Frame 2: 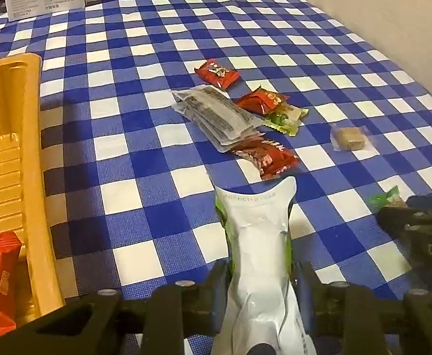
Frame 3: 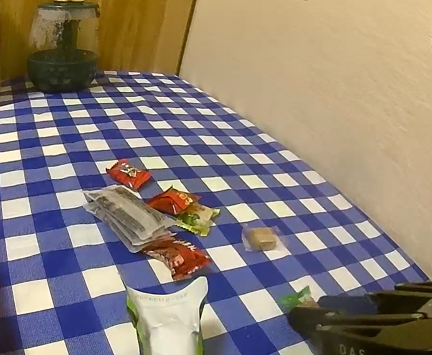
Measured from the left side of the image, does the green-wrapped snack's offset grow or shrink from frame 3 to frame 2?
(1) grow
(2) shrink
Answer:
(1) grow
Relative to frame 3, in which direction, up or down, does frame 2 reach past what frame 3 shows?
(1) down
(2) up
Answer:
(1) down
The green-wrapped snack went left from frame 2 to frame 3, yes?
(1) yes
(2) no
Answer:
(1) yes
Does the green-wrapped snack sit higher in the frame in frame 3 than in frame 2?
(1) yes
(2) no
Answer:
(2) no
